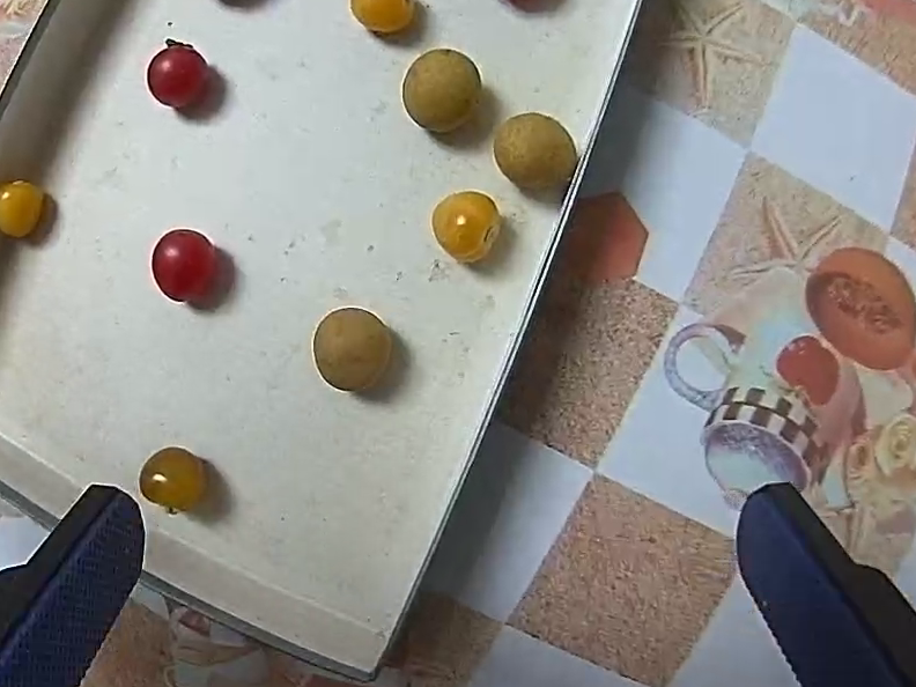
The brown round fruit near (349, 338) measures 25 mm across.
